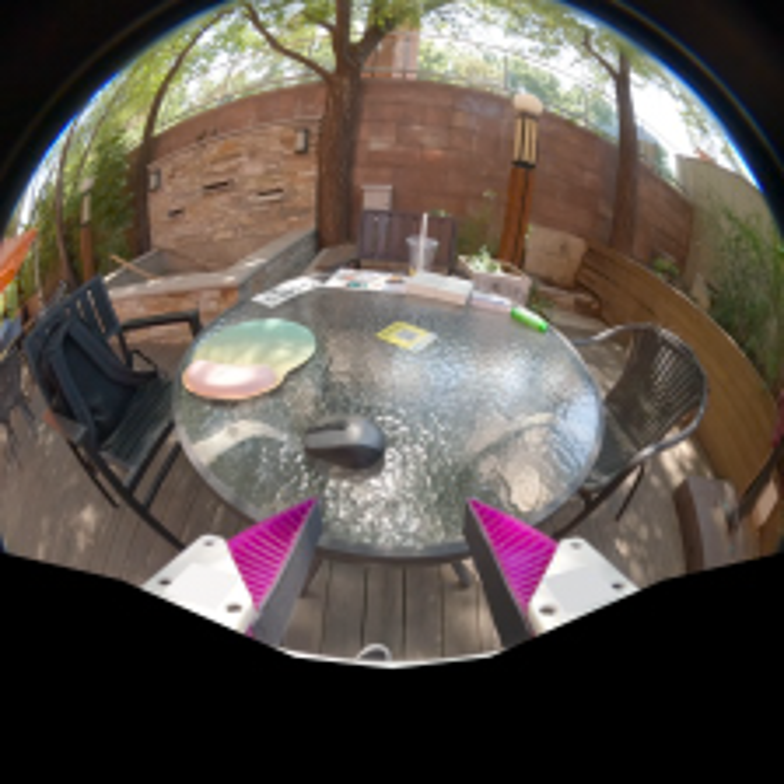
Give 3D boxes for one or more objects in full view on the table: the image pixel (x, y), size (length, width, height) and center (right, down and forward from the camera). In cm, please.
- black computer mouse: [348, 442]; [8.8, 4.1, 3.4]; [-5.2, 5.6, 32.3] cm

